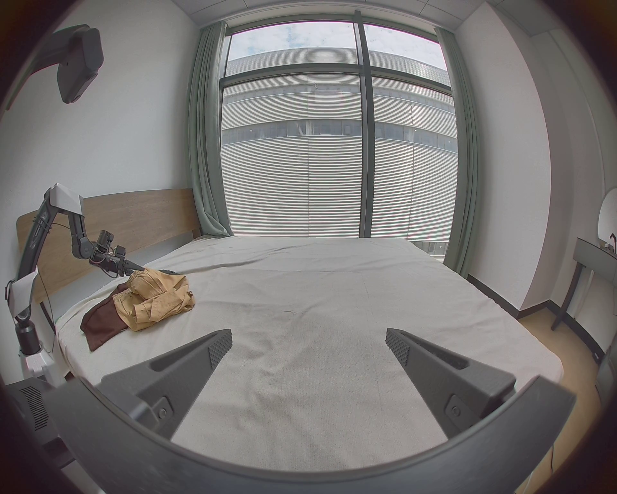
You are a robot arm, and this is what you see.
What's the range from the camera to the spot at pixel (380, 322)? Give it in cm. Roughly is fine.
45 centimetres
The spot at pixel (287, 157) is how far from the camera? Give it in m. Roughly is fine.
1.37 metres
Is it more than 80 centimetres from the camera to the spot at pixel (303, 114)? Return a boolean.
True
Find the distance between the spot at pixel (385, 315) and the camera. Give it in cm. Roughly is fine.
48 centimetres
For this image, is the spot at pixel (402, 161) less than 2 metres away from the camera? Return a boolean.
True
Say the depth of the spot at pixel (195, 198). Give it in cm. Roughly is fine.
132 centimetres
